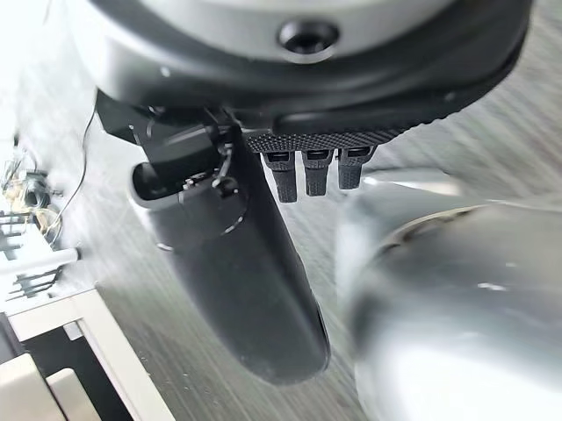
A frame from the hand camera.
The camera sees the surface at 283,376 at a depth of 10.5 cm.
The camera sees the surface at 535,365 at a depth of 11.2 cm.
The camera sees the surface at 97,189 at a depth of 105.0 cm.
